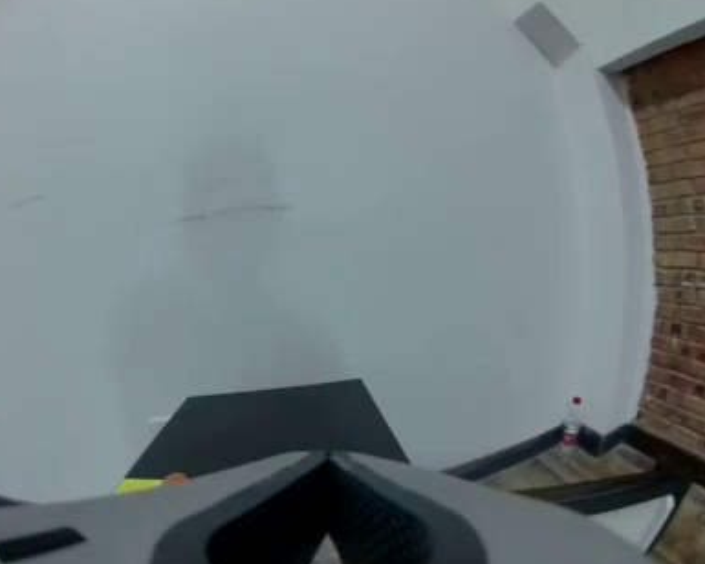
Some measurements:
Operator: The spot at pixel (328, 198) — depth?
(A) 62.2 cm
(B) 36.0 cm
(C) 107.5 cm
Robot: A
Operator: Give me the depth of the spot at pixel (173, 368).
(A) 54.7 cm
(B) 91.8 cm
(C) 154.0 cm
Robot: A
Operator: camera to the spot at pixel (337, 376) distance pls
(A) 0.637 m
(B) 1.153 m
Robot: A
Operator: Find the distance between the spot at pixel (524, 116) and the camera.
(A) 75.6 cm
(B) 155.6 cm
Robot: A
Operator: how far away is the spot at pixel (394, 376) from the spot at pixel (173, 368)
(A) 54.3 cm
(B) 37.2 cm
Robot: A
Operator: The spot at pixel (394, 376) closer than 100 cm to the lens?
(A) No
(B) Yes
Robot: B
